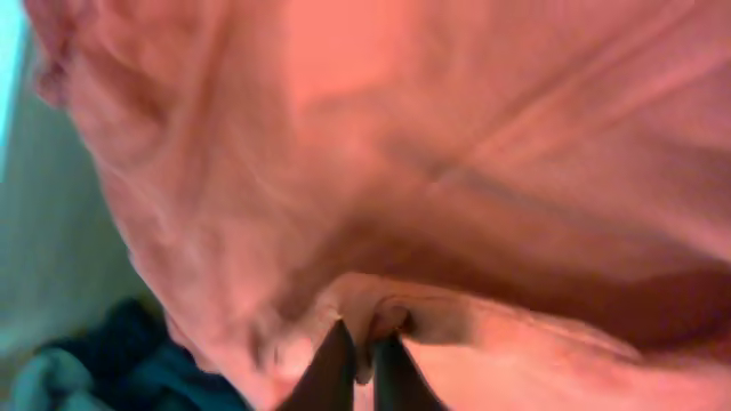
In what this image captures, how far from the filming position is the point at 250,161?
7.46 inches

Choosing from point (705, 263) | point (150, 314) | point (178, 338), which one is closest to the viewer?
point (705, 263)

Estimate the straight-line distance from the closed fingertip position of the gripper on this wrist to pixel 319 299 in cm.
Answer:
9.9

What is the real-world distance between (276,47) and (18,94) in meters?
0.25

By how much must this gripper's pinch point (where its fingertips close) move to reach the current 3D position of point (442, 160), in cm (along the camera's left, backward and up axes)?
(-3.1, -5.1, 5.2)

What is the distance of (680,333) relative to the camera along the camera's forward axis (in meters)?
0.12

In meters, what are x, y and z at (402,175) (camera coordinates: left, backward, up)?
(-0.015, -0.156, 0.013)

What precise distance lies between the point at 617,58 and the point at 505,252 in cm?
7.5

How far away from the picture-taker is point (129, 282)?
28.6 cm

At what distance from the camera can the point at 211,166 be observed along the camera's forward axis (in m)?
0.20

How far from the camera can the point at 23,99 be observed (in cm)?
27.8

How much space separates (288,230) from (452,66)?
0.11m

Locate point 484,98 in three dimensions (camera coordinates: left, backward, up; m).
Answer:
(-0.042, -0.133, 0.039)

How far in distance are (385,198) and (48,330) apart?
441 mm

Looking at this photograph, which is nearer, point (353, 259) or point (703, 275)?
point (703, 275)

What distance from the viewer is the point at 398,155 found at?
0.504 feet

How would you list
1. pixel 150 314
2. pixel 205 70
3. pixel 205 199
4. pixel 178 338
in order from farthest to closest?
1. pixel 150 314
2. pixel 178 338
3. pixel 205 199
4. pixel 205 70

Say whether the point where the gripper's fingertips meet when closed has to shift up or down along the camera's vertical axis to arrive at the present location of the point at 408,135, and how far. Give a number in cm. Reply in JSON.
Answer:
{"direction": "up", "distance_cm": 6.2}

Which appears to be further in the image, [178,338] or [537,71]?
[178,338]

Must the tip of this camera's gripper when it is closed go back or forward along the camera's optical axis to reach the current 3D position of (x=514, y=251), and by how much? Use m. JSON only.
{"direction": "forward", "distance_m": 0.048}

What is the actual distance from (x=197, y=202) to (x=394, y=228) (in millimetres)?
115

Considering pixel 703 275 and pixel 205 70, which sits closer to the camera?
pixel 703 275

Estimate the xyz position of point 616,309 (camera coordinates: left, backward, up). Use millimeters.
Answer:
(-90, -132, -37)

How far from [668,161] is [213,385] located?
0.892ft

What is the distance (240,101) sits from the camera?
180 millimetres

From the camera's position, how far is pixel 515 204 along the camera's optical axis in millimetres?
138

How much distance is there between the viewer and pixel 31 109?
0.906 feet
